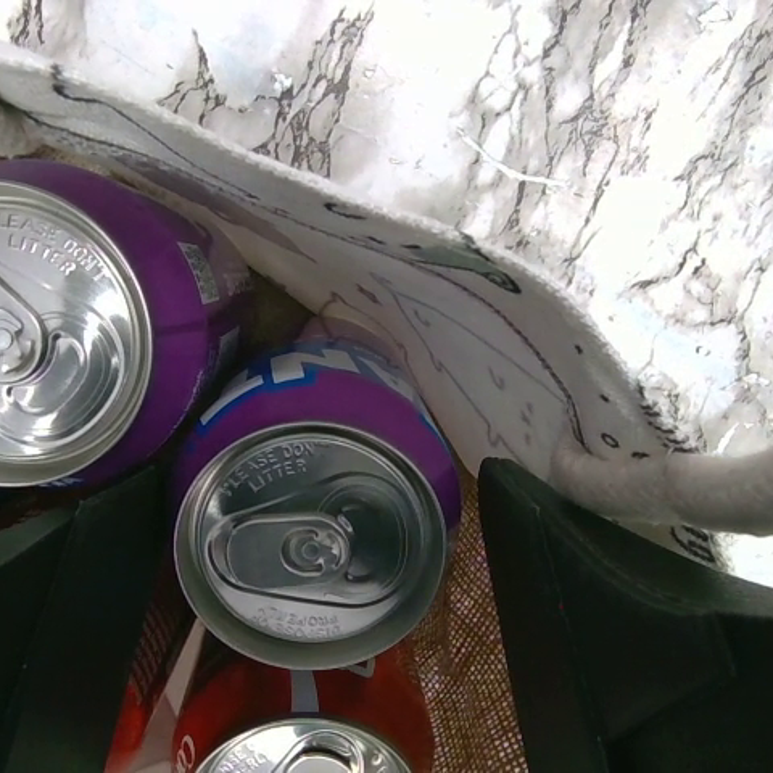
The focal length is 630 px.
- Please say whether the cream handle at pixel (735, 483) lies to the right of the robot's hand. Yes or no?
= yes
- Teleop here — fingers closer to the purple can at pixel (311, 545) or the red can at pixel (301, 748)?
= purple can
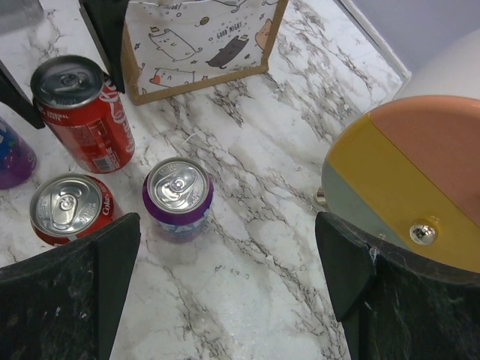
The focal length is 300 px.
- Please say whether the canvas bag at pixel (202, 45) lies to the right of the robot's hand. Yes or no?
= no
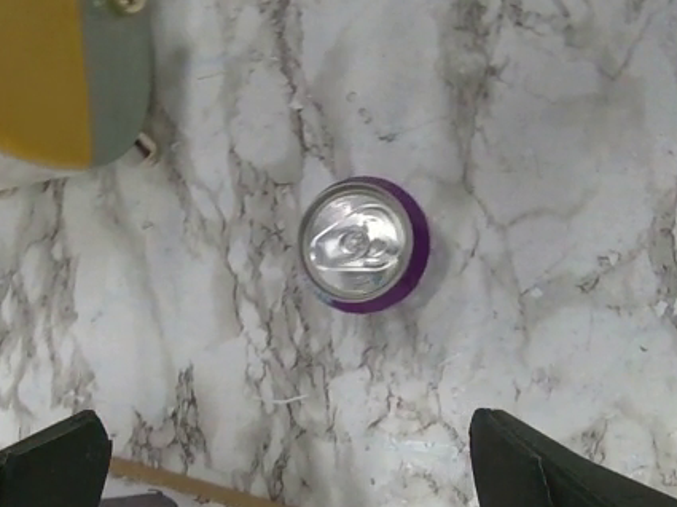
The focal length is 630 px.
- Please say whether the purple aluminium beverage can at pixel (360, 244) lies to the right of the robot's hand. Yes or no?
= yes
